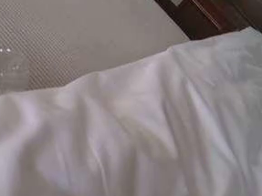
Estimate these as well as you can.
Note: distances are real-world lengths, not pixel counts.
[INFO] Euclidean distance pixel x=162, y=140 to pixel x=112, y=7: 82.5cm
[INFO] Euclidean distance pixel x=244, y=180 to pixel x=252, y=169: 4.4cm
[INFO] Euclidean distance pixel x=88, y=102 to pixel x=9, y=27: 40.1cm
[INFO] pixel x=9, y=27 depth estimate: 65.7cm
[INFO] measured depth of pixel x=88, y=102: 32.5cm
